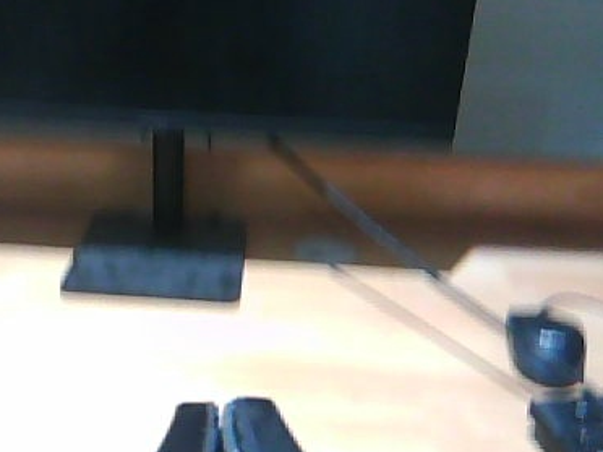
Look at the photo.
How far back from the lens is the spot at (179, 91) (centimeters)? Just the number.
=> 71.7
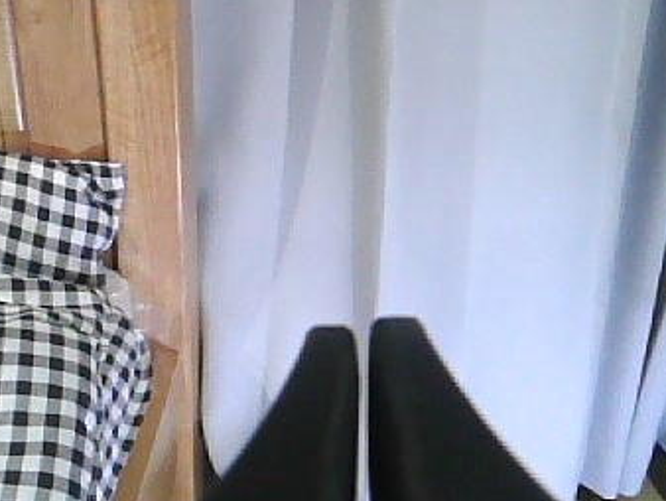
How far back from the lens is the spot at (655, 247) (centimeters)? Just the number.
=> 105.2
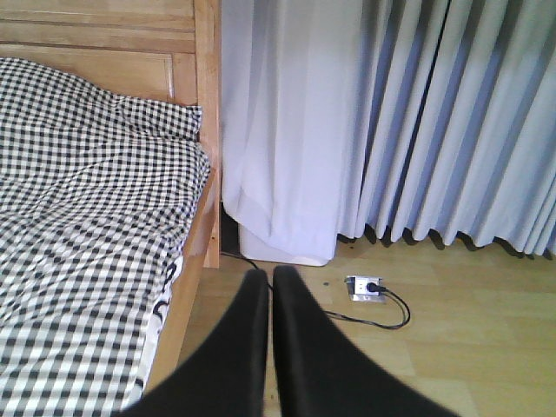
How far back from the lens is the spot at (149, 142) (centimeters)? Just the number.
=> 109.3
